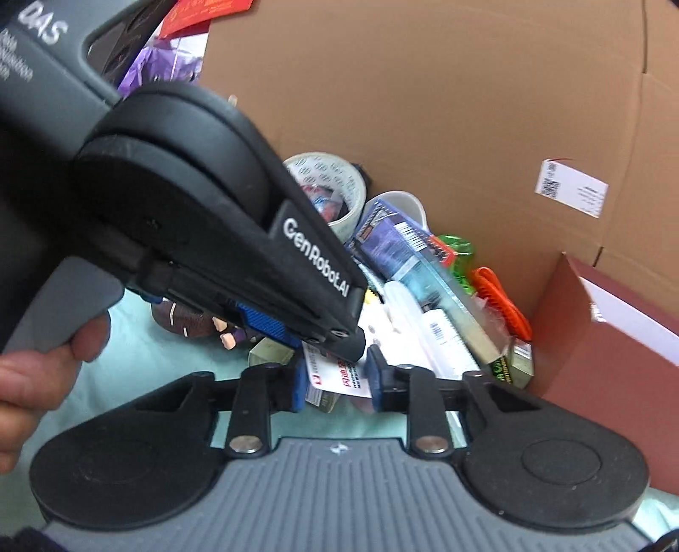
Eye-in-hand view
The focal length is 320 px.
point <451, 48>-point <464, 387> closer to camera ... point <464, 387>
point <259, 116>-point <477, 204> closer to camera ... point <477, 204>
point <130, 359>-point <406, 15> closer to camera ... point <130, 359>
